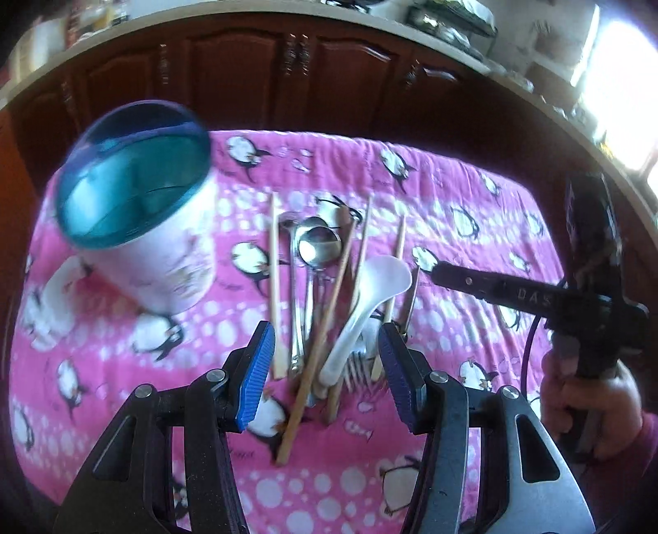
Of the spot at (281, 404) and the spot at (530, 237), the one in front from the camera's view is the spot at (281, 404).
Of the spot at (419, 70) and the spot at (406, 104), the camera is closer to the spot at (419, 70).
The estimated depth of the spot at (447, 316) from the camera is 23.4 cm.
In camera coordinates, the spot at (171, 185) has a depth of 17.7 cm.
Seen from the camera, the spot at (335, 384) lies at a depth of 17.7 cm.
